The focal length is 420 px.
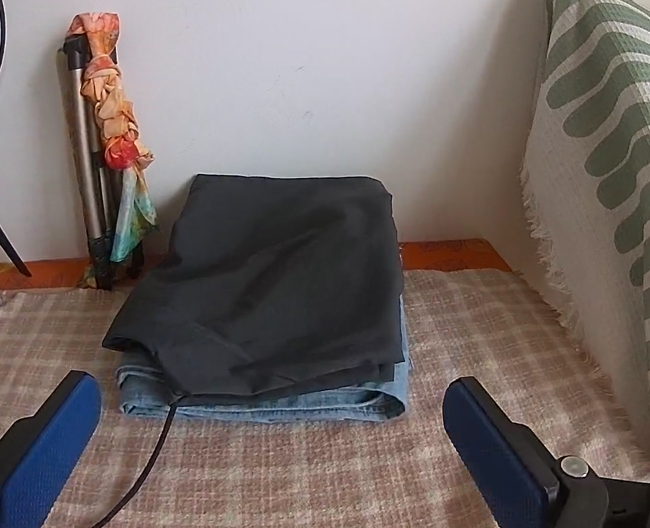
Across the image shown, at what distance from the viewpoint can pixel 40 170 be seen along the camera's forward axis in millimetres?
442

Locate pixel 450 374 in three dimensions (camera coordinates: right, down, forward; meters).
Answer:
(0.119, 0.103, 0.370)

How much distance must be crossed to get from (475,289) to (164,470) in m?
0.382

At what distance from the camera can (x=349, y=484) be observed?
27.5 centimetres

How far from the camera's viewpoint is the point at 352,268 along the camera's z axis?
34.6cm

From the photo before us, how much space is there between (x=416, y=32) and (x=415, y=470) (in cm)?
45.4

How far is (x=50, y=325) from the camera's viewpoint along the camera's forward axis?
0.390m

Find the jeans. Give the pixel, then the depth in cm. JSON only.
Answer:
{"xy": [265, 409], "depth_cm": 30.7}

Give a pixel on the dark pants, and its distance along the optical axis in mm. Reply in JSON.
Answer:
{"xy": [272, 285], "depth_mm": 345}

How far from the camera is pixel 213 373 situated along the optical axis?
0.295 m

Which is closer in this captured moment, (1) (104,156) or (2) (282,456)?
(2) (282,456)

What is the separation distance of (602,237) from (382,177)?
11.27 inches

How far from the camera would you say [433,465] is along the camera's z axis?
0.289 m

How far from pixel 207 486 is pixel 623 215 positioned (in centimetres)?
46.8

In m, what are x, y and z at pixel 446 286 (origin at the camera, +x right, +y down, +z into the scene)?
(0.143, 0.027, 0.475)

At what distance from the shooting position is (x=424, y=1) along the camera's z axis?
0.411 m

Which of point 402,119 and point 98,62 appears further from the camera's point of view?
point 402,119

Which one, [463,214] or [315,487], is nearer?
[315,487]

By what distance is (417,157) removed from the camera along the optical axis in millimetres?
521
